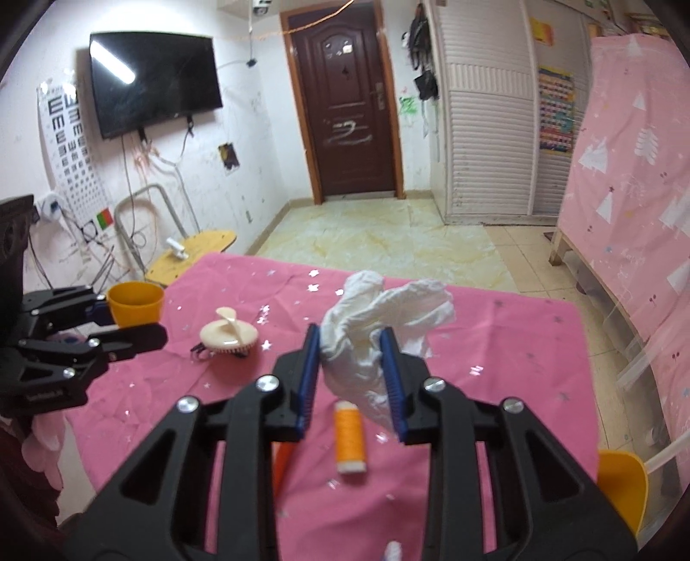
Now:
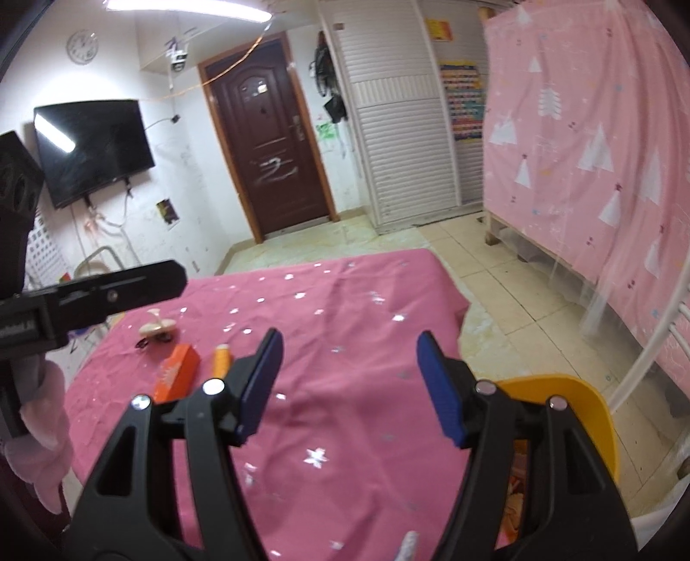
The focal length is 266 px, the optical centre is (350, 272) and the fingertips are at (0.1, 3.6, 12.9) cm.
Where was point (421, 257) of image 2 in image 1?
[573, 318]
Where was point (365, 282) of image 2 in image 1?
[522, 337]
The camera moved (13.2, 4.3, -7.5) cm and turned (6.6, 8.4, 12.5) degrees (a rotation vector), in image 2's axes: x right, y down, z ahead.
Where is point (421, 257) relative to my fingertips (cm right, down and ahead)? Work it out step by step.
Match in image 1: (573, 318)
Lens distortion: too large to triangulate
Depth by eye ≈ 32.2 cm
Right of the camera ≈ 8.8 cm
Down from the camera ≈ -1.8 cm
From the fingertips = (right, down, depth) - fingertips = (8.8, -1.8, 32.2) - (0.1, 3.6, 12.9) = (8.7, -5.4, 19.3) cm
Is that point where the fingertips would close? no
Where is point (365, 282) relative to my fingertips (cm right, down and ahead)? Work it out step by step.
Match in image 1: (522, 337)
Lens distortion: too large to triangulate
Depth by eye ≈ 30.7 cm
Right of the camera = (x - centre x) × depth / focal length = (365 - 350) × 30.7 / 266 = 1.7 cm
Down from the camera = (y - centre y) × depth / focal length = (282 - 272) × 30.7 / 266 = 1.2 cm
From the fingertips = (right, down, depth) - fingertips = (1.7, 1.2, 30.7) - (0.1, 3.6, 12.9) = (1.6, -2.4, 17.8) cm
Is that point where the fingertips would close? no
